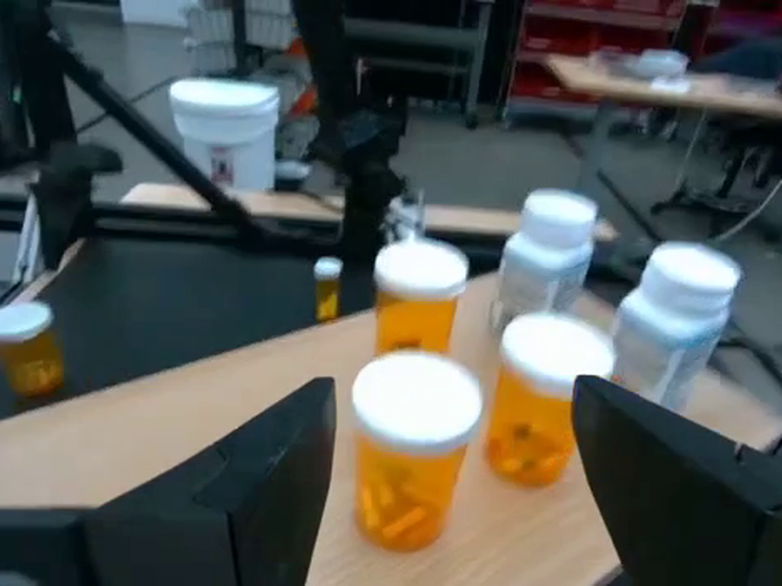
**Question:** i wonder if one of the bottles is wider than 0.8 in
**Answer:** yes

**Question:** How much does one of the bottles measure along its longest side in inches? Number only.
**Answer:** 3.0

